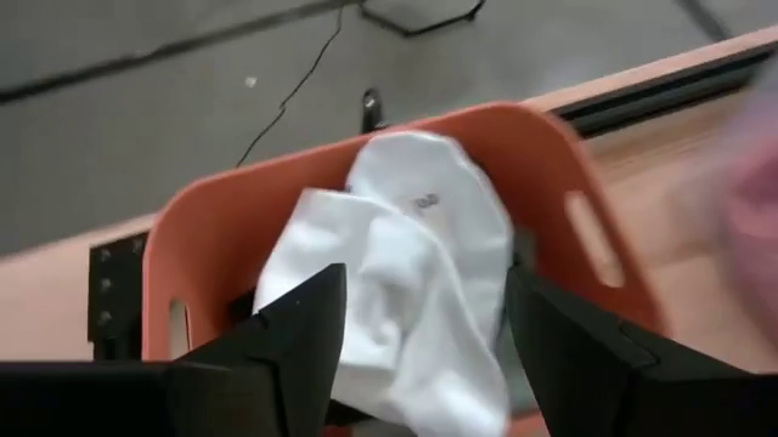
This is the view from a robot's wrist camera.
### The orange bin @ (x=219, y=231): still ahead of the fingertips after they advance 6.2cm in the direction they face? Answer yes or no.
Yes.

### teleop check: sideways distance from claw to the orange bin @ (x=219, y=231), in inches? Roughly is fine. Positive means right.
-4

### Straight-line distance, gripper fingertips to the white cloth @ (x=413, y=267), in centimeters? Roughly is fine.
6

